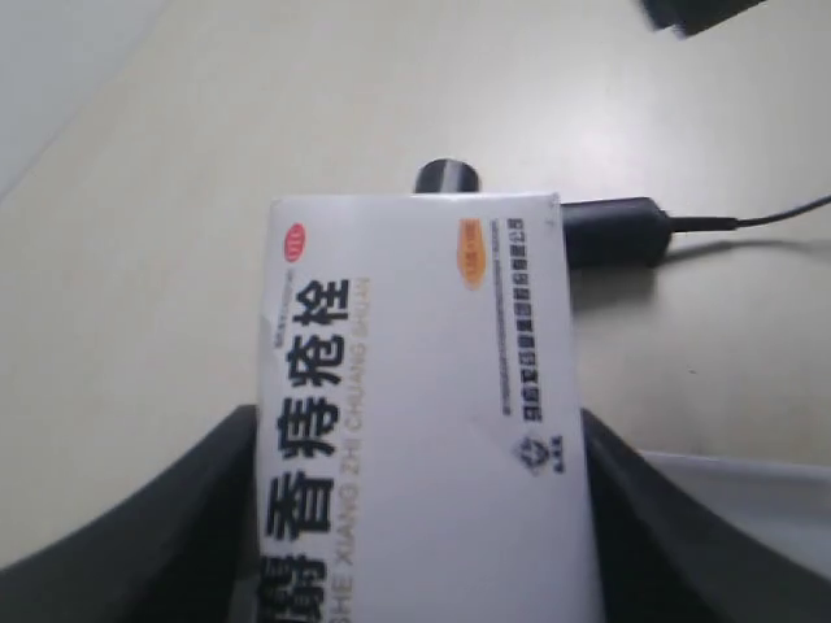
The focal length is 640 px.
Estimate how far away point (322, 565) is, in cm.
6.8
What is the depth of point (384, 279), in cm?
10.4
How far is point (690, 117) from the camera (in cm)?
44.9
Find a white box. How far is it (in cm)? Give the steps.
Position in the image: (416, 325)
Edge pixels: (257, 412), (578, 407)
Apparent size = sqrt((578 - 257)**2 + (412 - 407)**2) = 321 px
Physical size ~ 4.8 cm
Depth = focal length * physical size / apparent size = 640 * 4.8 / 321 = 9.6 cm
